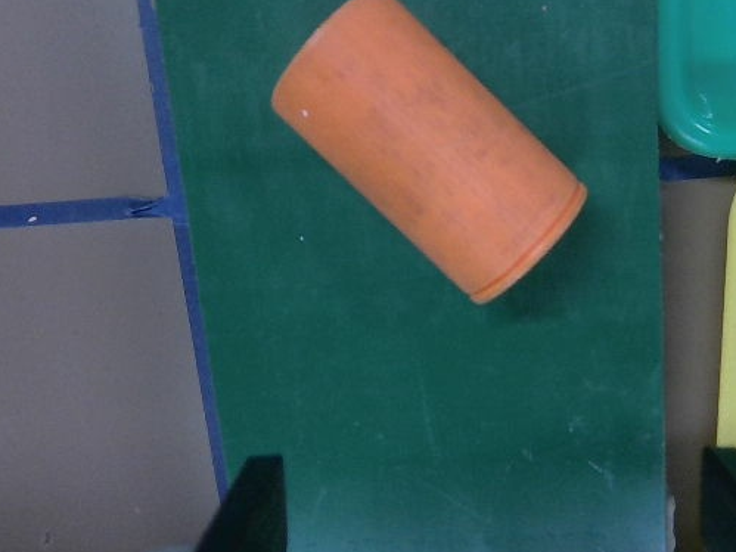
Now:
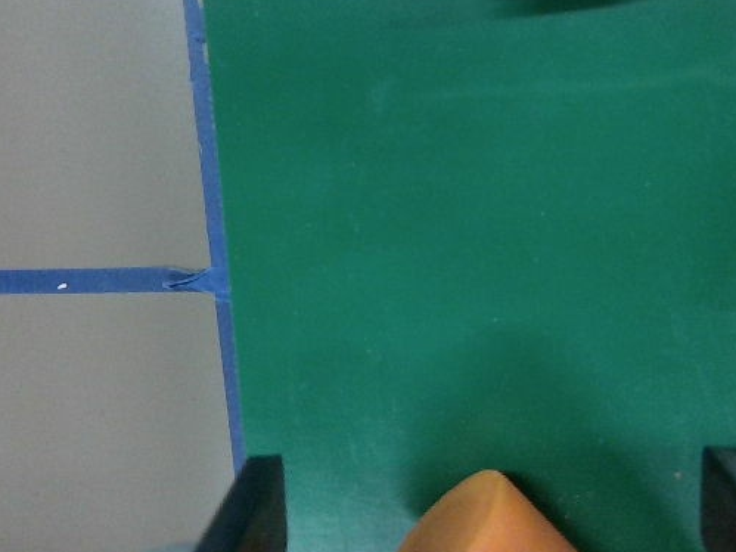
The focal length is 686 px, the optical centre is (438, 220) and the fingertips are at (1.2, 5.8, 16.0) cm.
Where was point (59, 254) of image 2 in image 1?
[28, 188]
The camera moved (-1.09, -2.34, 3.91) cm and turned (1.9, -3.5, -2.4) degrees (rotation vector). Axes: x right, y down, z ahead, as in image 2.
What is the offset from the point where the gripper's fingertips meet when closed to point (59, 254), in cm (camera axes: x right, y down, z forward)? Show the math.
In image 1: (28, 188)
Lens distortion: small
With the camera's turn undone = (28, 188) rotated by (-1.9, 3.5, 2.4) degrees = (85, 196)
Shift in y = 196 - 254 = -58 px
Pixels from centre = 196 - 220 = -24 px
Depth = (focal length * move down - pixels from centre * move ahead) / shift = (686 * (-2.34) - (-24) * 3.91) / (-58) = (-1605.24 - (-93.84)) / (-58) = -1511.4 / (-58) = 26.1 cm
Right of the camera = (x - centre x) * depth / focal length = (59 - 438) * 26.1 / 686 = -14.4 cm
Down from the camera = (y - centre y) * depth / focal length = (254 - 220) * 26.1 / 686 = 1.3 cm
From the fingertips = (right, down, depth) - fingertips = (-14.4, 1.3, 26.1) - (1.2, 5.8, 16.0) = (-15.6, -4.5, 10.1) cm
Would the fingertips close on that exact spot? no
